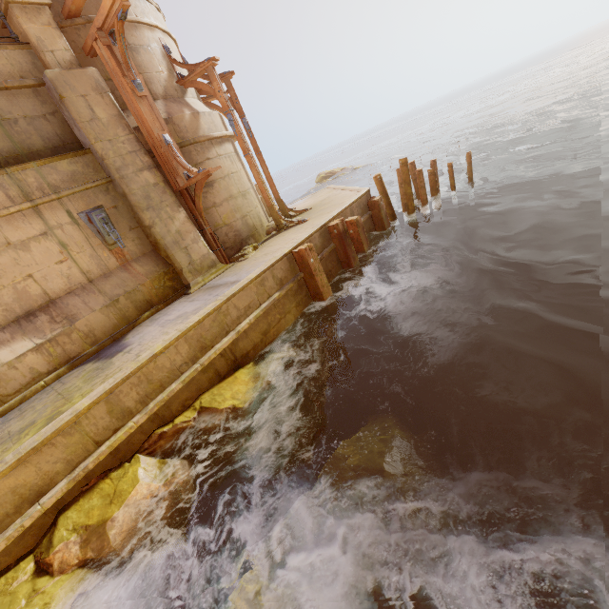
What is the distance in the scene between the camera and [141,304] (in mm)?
7238

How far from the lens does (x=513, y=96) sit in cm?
4356

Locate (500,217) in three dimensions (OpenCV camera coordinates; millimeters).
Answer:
(6577, -2929, 10242)

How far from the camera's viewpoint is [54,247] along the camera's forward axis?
6383 millimetres

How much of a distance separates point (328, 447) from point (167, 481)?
254 cm

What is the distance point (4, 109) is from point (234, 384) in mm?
7073

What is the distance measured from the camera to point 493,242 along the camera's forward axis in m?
8.95

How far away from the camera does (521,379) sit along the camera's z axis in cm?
477

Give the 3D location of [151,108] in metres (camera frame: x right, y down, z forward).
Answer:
(-3.61, -4.64, 7.19)

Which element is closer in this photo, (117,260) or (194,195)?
(117,260)

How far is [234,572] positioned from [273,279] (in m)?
5.20

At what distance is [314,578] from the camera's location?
123 inches

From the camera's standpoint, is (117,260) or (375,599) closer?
(375,599)

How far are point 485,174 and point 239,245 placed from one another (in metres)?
13.4

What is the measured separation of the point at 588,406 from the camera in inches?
159

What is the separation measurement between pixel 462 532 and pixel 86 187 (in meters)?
8.85

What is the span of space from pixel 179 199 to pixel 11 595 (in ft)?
25.7

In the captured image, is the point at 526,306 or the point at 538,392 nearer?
the point at 538,392

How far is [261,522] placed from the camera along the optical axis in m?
4.45

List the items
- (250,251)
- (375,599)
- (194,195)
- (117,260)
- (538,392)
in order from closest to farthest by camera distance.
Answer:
(375,599) → (538,392) → (117,260) → (194,195) → (250,251)

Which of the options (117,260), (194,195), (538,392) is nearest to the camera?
(538,392)

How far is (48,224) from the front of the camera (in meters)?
6.31

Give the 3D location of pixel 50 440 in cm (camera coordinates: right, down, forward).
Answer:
(-340, 182, 408)
